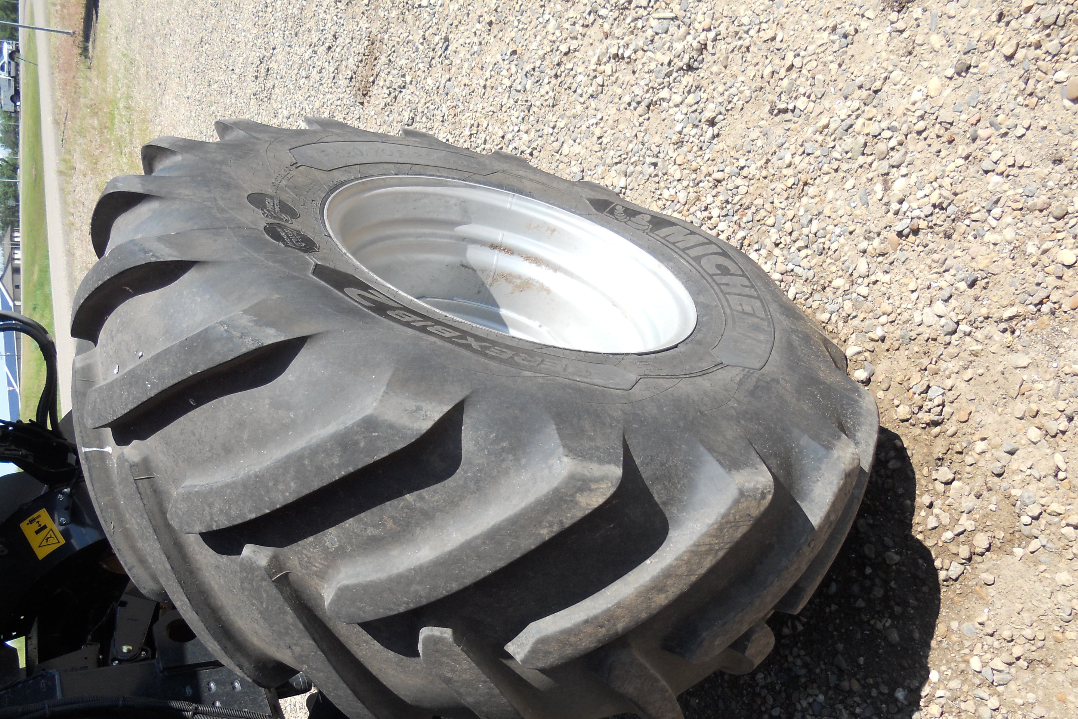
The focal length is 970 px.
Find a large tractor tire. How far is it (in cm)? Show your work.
Location: (450, 427)
Endpoints: (77, 313), (841, 541)
Size in pixels = √((841 − 77)² + (541 − 313)²) = 797 px
Real size ≈ 155.0 cm
Distance = focal length × real size / size in pixels = 970 × 155.0 / 797 = 188.6 cm
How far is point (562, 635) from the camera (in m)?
1.76
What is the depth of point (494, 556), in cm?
171.1
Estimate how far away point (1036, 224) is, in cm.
247.4
